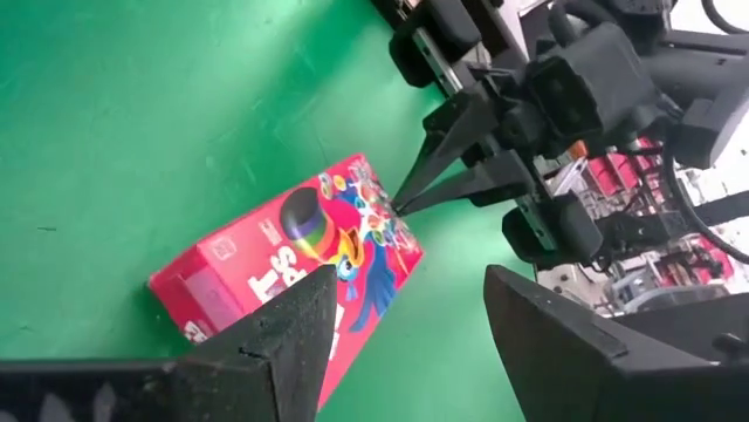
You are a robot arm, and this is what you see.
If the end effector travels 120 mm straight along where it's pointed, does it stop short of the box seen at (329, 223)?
no
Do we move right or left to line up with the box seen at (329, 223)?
left
